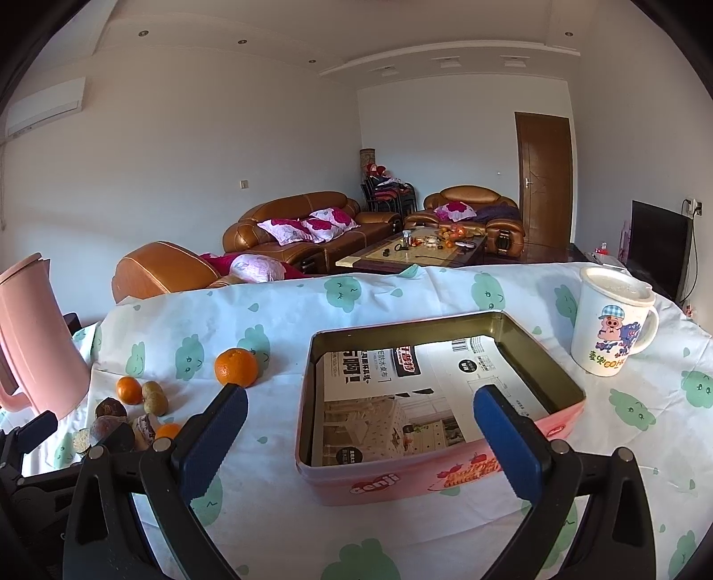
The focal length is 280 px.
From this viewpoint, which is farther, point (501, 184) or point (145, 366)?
point (501, 184)

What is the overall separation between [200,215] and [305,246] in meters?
1.115

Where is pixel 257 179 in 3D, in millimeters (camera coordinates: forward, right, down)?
(2657, -1137, -1419)

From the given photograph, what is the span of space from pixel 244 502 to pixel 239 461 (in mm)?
38

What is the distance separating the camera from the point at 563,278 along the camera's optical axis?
313 millimetres

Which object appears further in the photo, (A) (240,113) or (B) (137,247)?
(A) (240,113)

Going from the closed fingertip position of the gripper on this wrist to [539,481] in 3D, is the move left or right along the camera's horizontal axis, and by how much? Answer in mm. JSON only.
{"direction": "right", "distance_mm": 48}

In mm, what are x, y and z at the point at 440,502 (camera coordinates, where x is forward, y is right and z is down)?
(139, 53, 126)

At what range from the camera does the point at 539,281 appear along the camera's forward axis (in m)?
0.312

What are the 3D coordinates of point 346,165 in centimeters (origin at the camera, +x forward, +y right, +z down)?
(396.1, -21.9, -226.0)

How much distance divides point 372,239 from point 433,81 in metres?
3.068

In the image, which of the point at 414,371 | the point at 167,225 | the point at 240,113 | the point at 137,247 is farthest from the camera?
the point at 240,113

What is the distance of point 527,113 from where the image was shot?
2772mm

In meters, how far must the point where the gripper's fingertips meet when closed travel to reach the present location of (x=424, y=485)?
0.083

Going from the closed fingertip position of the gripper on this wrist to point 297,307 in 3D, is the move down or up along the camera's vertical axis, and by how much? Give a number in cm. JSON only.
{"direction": "up", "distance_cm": 3.7}

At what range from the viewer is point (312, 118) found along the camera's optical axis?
3.135 meters

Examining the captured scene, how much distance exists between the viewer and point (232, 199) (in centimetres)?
245.0

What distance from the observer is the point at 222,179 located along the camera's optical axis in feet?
7.499

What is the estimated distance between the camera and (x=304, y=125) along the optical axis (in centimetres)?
304.5

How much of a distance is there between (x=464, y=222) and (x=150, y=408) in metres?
3.435

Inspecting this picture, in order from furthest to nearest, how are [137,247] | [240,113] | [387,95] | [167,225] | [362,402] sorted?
[387,95]
[240,113]
[167,225]
[137,247]
[362,402]

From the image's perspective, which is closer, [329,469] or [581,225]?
[329,469]

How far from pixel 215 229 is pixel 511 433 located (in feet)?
9.293

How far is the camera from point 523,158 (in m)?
3.161

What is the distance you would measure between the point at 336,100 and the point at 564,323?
4.619 meters

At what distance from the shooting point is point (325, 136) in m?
3.436

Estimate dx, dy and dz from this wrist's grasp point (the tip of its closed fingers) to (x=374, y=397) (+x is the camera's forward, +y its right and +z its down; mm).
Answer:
(107, 12, 44)
